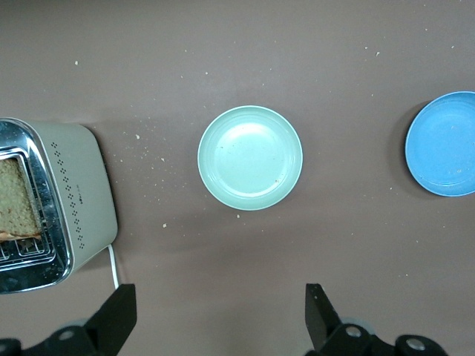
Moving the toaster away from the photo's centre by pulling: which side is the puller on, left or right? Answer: left
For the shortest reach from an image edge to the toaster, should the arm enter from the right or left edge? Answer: left
